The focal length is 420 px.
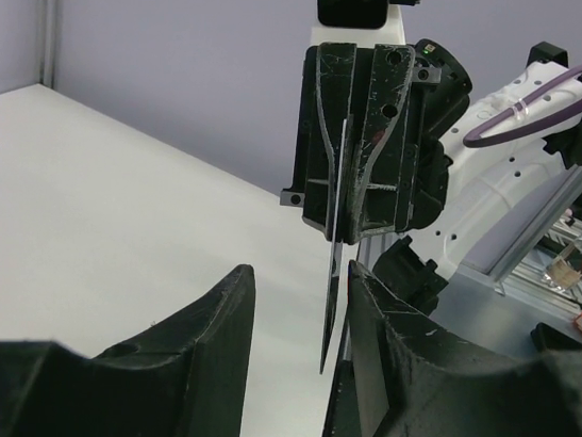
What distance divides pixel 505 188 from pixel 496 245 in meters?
0.413

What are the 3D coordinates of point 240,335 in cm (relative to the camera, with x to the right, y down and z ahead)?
(-1.4, 3.2, 11.4)

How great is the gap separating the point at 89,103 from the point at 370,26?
0.801 meters

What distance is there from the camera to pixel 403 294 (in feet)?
1.680

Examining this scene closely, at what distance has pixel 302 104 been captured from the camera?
0.818 ft

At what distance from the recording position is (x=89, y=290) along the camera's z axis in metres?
0.491

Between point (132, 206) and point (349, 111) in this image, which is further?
point (132, 206)

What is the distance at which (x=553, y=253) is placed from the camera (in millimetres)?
1072

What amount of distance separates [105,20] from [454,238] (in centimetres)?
73.5

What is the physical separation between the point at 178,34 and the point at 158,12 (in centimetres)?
5.1

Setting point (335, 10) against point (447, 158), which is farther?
point (447, 158)

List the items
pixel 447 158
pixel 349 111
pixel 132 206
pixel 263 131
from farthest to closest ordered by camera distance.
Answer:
pixel 263 131 > pixel 132 206 > pixel 447 158 > pixel 349 111

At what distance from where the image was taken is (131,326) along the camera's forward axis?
1.552 feet

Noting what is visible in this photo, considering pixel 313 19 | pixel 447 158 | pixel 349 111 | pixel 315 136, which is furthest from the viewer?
pixel 313 19

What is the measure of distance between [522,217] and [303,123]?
2.344 ft

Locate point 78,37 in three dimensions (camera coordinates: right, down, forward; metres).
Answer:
(-0.418, -0.354, 0.814)

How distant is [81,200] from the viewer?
0.607 metres

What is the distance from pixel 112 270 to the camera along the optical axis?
0.528 meters

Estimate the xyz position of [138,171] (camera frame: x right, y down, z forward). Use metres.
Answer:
(-0.262, -0.081, 0.717)

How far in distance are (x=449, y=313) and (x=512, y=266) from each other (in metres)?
0.239

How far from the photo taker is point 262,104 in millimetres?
796

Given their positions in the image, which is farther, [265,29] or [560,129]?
[265,29]

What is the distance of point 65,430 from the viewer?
0.124ft
